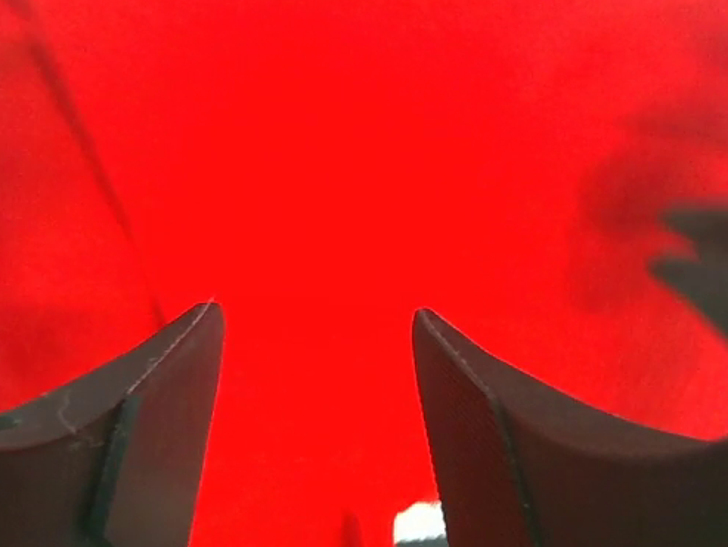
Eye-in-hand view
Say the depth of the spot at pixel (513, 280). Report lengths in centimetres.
28.8

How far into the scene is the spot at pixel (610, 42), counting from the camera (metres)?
0.249

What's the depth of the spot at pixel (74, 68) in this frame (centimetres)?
16.4

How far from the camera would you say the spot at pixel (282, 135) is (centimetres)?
20.2

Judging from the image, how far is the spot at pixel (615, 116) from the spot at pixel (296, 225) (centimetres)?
15.8

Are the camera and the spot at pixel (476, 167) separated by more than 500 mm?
No.

